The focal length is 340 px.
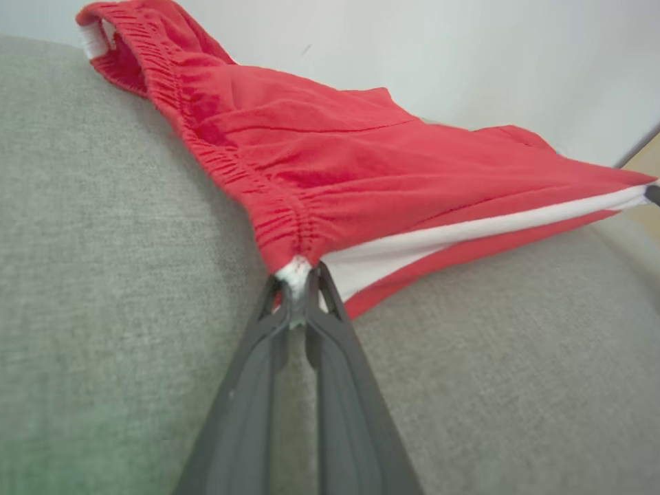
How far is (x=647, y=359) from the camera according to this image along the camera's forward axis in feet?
0.62

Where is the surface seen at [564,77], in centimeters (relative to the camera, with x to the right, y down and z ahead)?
(48.3, -35.1, 72.4)

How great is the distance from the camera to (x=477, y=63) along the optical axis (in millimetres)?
591

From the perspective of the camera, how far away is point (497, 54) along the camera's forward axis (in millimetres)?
597

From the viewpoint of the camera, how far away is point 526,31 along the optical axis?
587mm

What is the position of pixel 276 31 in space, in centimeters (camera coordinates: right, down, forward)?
(-6.6, -26.4, 39.7)

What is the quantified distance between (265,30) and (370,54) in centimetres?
16.4

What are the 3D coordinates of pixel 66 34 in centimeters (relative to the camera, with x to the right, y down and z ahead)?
(-26.0, -21.2, 29.1)

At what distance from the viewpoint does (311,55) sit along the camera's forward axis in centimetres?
44.2

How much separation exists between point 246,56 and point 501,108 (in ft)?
1.78

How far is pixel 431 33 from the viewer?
0.51 meters

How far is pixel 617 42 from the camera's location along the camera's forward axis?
2.360 ft

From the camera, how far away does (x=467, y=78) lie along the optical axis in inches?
23.85

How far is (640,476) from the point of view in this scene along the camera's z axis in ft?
0.42

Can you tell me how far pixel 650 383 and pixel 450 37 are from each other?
0.53 m
